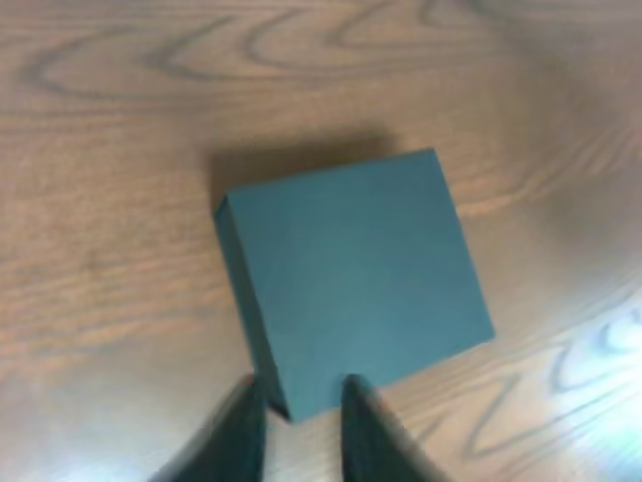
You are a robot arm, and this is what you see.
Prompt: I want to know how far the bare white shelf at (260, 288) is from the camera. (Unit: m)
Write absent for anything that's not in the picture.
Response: absent

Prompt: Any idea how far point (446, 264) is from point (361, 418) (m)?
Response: 0.338 metres

